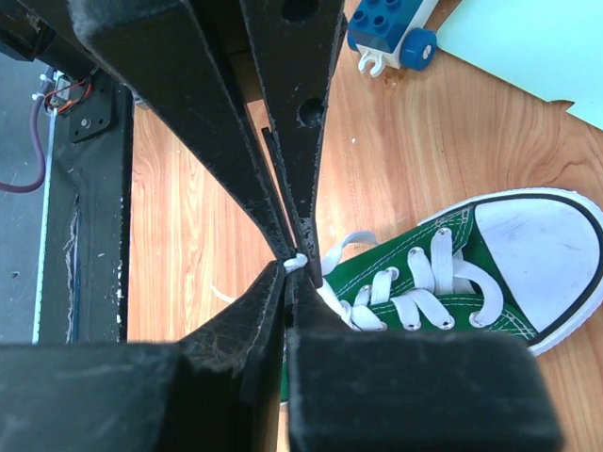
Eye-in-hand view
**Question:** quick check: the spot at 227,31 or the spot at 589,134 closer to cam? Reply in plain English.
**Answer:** The nearer one is the spot at 227,31.

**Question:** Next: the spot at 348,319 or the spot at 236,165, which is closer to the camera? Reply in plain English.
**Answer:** Closer: the spot at 236,165

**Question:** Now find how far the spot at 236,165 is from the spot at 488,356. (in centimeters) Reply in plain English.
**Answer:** Around 9.5 cm.

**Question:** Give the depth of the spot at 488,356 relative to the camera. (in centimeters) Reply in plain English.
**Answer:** Around 3.3 cm.

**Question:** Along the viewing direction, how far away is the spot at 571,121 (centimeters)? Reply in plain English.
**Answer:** It's 24.2 cm away.

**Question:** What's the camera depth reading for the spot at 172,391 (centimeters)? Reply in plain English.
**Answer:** 3.8 cm from the camera.

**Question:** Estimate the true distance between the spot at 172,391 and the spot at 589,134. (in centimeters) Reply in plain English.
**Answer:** Close to 27.9 cm.

